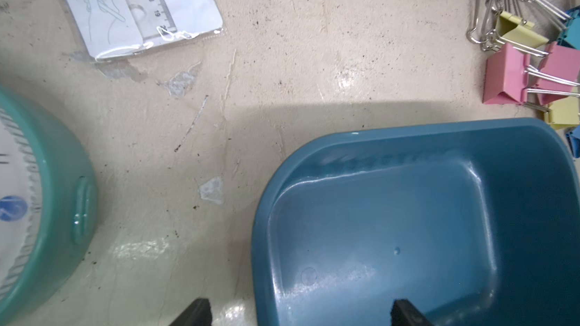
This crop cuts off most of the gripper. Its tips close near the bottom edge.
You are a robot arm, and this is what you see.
[request] How far away from the viewer does the yellow clip at <513, 29> sit? A rough figure will do.
[reply] 24 cm
[request] Is the yellow clip at <513, 29> further left than the gripper is?
[reply] no
